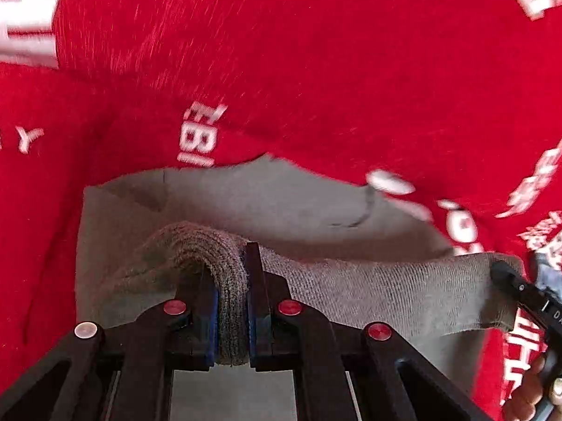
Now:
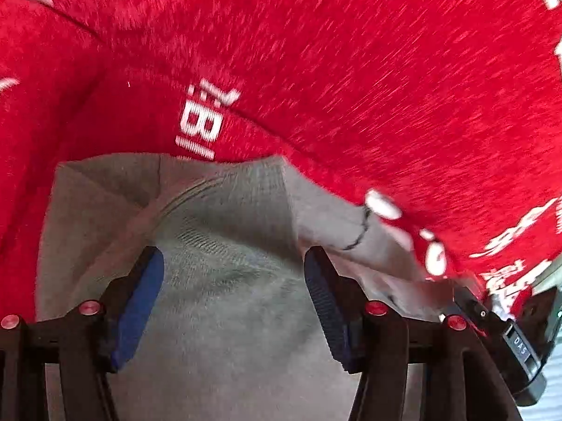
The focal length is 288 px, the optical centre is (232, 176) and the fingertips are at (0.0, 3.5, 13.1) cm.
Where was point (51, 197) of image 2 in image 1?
[82, 215]
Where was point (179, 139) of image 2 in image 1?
[181, 154]
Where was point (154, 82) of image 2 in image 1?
[154, 112]
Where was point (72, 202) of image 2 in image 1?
[100, 216]
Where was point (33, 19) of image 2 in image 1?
[46, 80]
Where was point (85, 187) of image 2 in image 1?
[106, 202]
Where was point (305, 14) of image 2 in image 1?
[251, 29]
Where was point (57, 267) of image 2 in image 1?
[93, 268]
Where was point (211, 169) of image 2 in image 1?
[212, 174]
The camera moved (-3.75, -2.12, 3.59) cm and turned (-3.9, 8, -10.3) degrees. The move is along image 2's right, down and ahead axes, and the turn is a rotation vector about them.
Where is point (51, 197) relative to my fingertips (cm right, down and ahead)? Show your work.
In image 1: (82, 215)
Lens distortion: too large to triangulate
Estimated depth: about 14.5 cm
Right of the camera: about -10.7 cm
Down from the camera: about 1.2 cm
From the fingertips = (right, down, depth) - fingertips = (-10.7, 1.2, 14.5) - (0.0, 3.5, 13.1) = (-10.7, -2.3, 1.4) cm
Between the fingers? no
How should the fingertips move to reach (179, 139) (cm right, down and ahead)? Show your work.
In image 1: (181, 154)
Lens distortion: small
Without the rotation = (181, 154) rotated by (3.9, -8, 10.3) degrees = (145, 120)
Disparity in x = 145 - 179 = -34 px
Pixels from centre = 145 - 232 = -87 px
Depth = (focal length * move right - pixels from centre * move ahead) / disparity = (288 * (-3.75) - (-87) * 3.59) / (-34) = (-1080 - (-312.33)) / (-34) = -767.67 / (-34) = 22.6 cm
Right of the camera: about -4.3 cm
Down from the camera: about -3.0 cm
From the fingertips = (right, down, depth) - fingertips = (-4.3, -3.0, 22.6) - (0.0, 3.5, 13.1) = (-4.3, -6.5, 9.5) cm
Between the fingers? no
